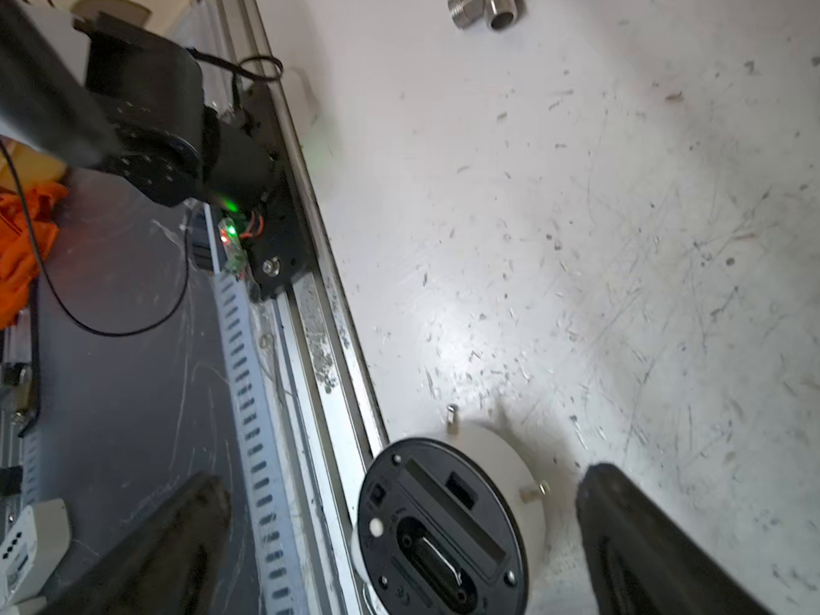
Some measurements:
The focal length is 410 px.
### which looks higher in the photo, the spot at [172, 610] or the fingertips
the fingertips

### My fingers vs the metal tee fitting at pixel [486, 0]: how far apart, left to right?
5.6 centimetres right

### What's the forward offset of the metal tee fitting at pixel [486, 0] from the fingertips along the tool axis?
approximately 24.9 centimetres

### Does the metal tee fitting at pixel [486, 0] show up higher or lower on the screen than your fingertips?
higher

